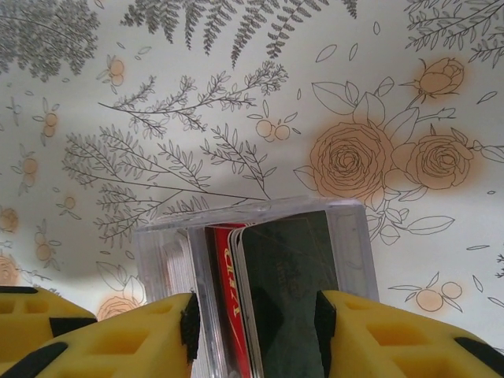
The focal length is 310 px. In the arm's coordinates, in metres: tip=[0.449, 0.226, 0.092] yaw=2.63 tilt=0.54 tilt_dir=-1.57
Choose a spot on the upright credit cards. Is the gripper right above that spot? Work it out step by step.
Upright credit cards: at (276, 268)
Where the gripper would land: (266, 295)
Error right in the picture ≈ 0.003 m
Error up in the picture ≈ 0.009 m
Picture right, in the arm's axes = (cos(yaw), sin(yaw)) = (cos(2.63), sin(2.63)) = (-0.872, 0.490)
Picture up, in the arm's axes = (-sin(yaw), cos(yaw)) = (-0.490, -0.872)
Move = error right × picture right + error up × picture up = 0.003 × (-0.872, 0.490) + 0.009 × (-0.490, -0.872) = (-0.007, -0.006) m
New position = tip + move = (0.449, 0.226) + (-0.007, -0.006) = (0.442, 0.220) m
Length of the move = √((-0.007)² + (-0.006)²) = 0.009 m
Lined up (within 0.02 m)? 0.009 < 0.02, so yes
